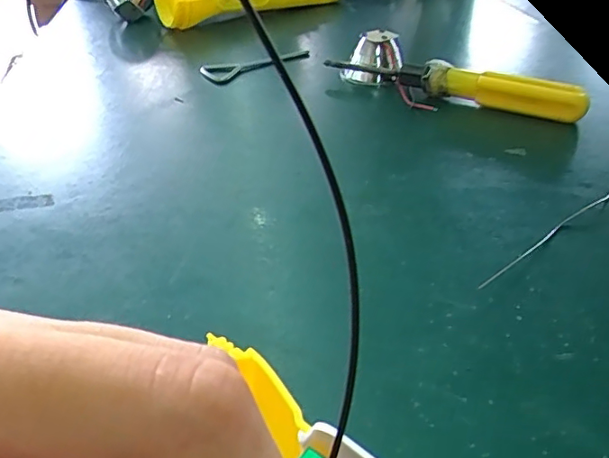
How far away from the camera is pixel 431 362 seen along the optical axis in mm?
164

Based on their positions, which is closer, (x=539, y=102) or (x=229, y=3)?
(x=539, y=102)

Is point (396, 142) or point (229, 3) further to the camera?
point (229, 3)

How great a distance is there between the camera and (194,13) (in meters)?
0.430

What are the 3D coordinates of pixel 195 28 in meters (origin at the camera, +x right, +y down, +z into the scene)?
(-0.090, -0.165, 0.458)

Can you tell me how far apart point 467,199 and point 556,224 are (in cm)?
3.6

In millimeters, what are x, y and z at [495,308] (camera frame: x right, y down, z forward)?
(62, 26, 181)

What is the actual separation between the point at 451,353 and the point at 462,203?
84 millimetres

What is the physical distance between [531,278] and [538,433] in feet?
0.205

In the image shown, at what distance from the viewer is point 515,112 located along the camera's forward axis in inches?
11.75

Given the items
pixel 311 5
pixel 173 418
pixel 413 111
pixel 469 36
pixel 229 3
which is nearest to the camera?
pixel 173 418

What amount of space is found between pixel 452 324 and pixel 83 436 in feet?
0.435

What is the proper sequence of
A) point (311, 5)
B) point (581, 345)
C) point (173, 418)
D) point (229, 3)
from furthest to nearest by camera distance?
1. point (311, 5)
2. point (229, 3)
3. point (581, 345)
4. point (173, 418)

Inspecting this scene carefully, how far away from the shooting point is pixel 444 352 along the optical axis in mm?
167

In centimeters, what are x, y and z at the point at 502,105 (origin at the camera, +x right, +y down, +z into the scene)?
(10.8, -6.7, 30.2)

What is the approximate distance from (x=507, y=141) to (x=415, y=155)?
0.048 meters

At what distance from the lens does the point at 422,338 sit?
0.564 ft

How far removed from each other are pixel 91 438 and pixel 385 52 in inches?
12.77

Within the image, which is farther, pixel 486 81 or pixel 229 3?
pixel 229 3

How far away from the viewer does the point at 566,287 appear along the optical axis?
18.6 cm

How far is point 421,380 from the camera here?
158 millimetres

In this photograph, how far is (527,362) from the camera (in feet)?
0.535

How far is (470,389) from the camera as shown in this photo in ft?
0.509
